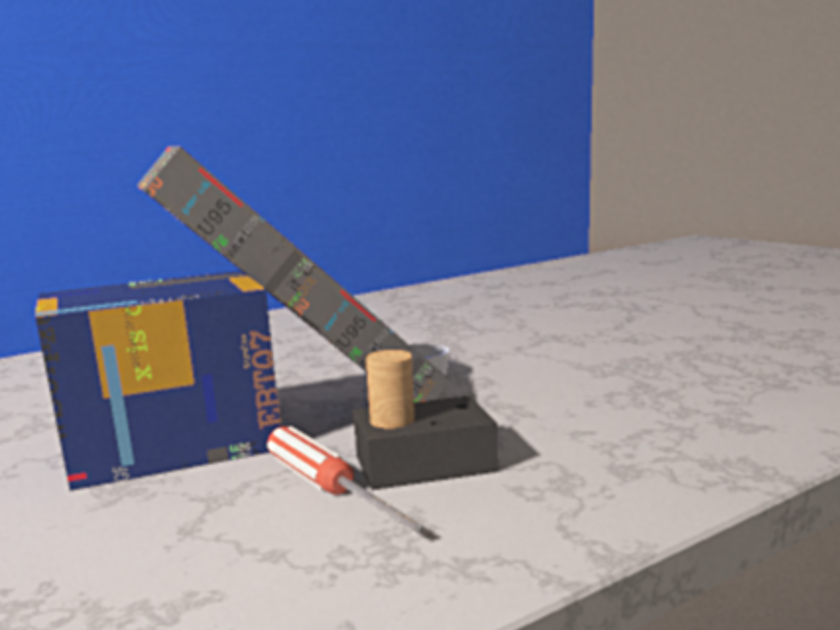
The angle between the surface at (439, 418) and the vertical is 90°.
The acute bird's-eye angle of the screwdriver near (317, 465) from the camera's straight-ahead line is 35°.
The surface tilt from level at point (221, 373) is 90°.
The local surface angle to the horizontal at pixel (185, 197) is 90°.
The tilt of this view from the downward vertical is 77°.
